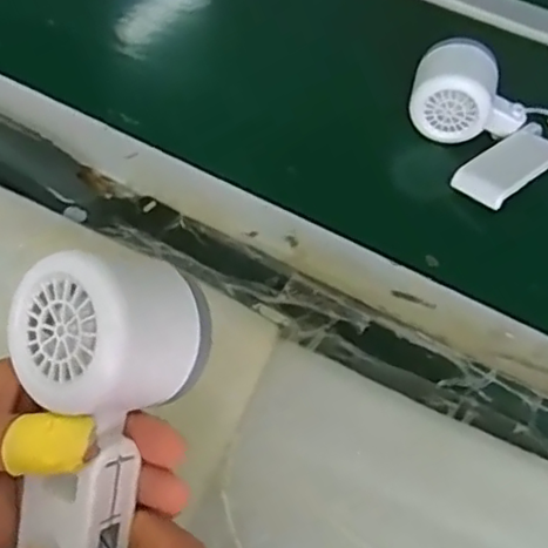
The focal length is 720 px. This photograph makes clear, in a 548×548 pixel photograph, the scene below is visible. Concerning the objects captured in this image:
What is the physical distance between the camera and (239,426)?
377 millimetres

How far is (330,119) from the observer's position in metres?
0.837

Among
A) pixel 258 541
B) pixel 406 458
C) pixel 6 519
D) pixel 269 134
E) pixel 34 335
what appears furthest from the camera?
pixel 269 134

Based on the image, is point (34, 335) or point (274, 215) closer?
point (34, 335)

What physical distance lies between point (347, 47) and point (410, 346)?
1.517 ft

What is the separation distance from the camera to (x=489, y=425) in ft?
1.305

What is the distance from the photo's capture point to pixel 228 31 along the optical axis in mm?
832

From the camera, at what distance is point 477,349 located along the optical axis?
0.432 m

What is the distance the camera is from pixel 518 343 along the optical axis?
0.433 metres

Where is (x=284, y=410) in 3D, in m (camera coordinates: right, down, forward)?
(0.006, 0.074, 0.387)

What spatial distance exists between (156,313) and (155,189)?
0.249m

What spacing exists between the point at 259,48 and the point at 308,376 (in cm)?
53.2

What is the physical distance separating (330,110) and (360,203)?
11.3 centimetres

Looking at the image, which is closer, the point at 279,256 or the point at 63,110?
the point at 279,256

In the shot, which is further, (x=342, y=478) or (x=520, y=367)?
(x=520, y=367)

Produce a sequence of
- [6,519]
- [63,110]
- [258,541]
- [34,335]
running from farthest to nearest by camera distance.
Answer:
1. [63,110]
2. [258,541]
3. [6,519]
4. [34,335]

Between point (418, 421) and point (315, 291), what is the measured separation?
101 millimetres

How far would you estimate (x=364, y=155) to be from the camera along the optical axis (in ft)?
2.744

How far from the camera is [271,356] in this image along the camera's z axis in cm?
40.5

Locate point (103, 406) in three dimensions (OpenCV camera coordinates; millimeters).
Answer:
(-61, 47, 254)

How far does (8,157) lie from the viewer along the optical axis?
0.485 m

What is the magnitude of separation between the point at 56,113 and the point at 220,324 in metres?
0.229

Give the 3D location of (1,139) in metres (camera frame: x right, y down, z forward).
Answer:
(-0.187, -0.092, 0.492)
